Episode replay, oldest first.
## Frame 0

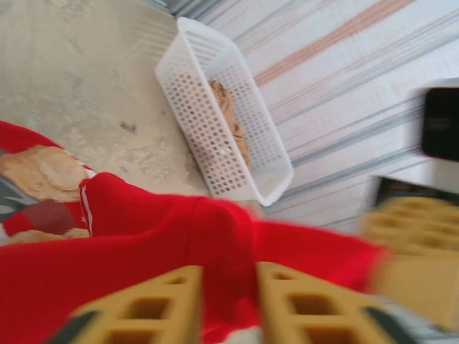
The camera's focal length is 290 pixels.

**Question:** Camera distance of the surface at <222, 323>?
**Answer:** About 0.10 m

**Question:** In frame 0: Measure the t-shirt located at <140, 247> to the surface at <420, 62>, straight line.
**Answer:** About 0.68 m

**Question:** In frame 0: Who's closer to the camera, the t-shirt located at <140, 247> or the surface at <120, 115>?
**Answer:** The t-shirt located at <140, 247>

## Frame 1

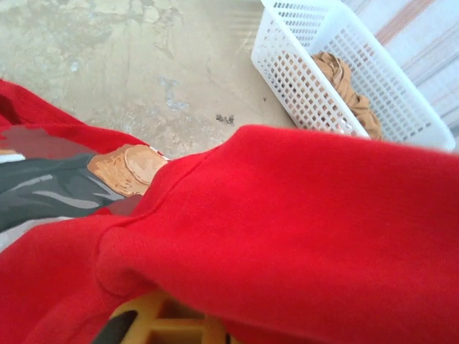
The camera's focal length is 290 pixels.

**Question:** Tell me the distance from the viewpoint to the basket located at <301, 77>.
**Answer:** About 0.41 m

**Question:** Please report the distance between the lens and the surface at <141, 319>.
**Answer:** About 0.06 m

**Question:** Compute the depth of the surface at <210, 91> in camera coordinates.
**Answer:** About 0.42 m

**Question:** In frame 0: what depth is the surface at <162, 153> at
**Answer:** About 0.47 m

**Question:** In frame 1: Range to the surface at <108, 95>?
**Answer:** About 0.33 m

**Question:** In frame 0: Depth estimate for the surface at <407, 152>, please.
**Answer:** About 0.63 m

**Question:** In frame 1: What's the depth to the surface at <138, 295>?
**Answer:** About 0.08 m

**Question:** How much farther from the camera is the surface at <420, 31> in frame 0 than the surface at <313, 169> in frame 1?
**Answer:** 0.51 m

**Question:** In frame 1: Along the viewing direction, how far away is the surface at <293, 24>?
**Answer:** About 0.52 m

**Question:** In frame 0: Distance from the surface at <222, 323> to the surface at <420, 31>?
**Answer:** About 0.70 m

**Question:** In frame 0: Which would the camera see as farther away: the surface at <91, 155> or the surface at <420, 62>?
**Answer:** The surface at <420, 62>

